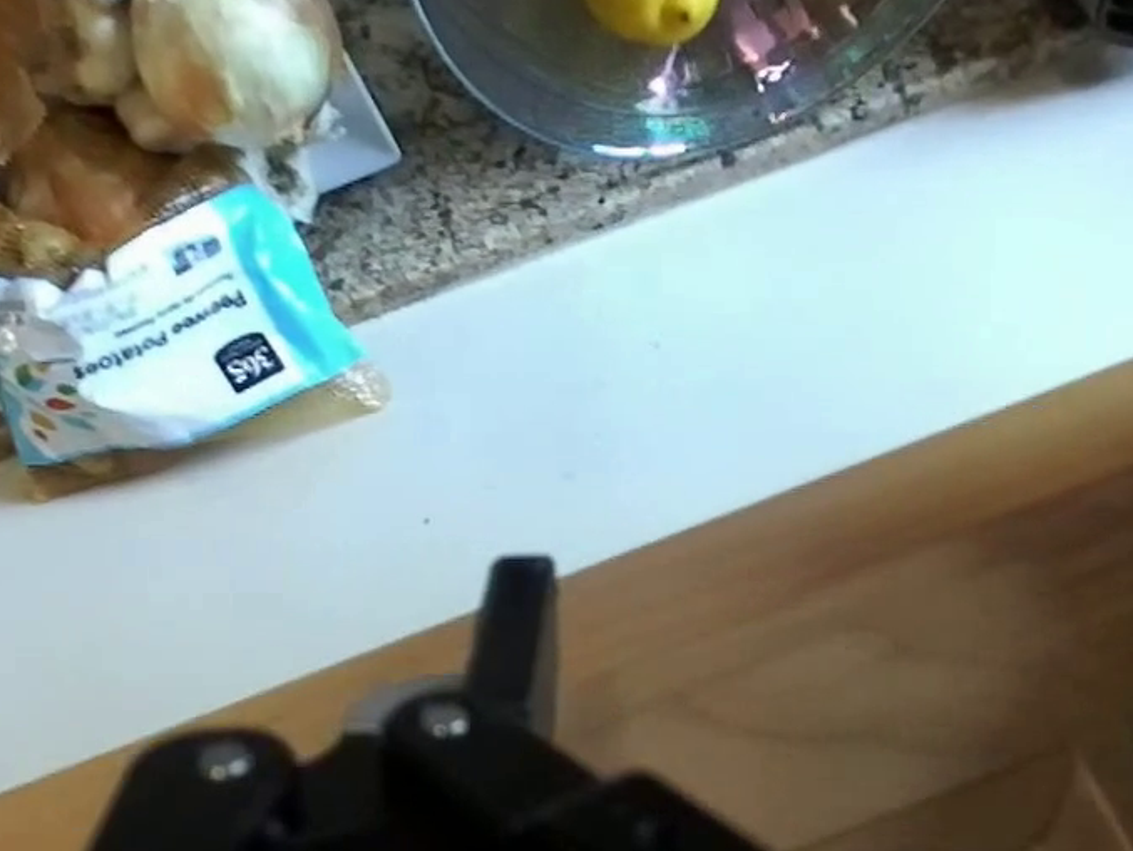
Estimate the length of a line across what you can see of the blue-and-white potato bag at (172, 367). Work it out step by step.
Actual size ≈ 9.8 cm
Endpoints: (129, 243), (198, 440)
Apparent size = √((198 - 129)² + (440 - 243)²) = 209 px
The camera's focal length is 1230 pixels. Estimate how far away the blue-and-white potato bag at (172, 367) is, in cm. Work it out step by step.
Depth = focal length × actual size / apparent size = 1230 × 9.8 / 209 = 57.7 cm
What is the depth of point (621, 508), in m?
0.59
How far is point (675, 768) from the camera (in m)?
0.17
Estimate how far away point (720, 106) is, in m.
0.61
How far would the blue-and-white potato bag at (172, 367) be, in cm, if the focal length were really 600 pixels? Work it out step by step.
Depth = focal length × actual size / apparent size = 600 × 9.8 / 209 = 28.1 cm
